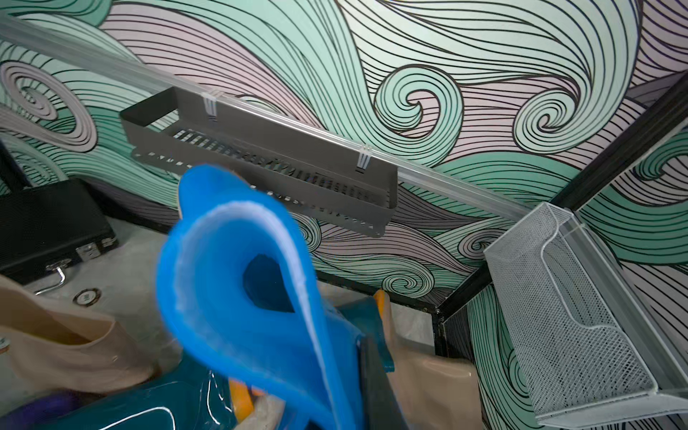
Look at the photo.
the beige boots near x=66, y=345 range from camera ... 286 millimetres.
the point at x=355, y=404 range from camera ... 65 millimetres.
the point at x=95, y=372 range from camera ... 350 millimetres.
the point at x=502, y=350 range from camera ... 514 millimetres.
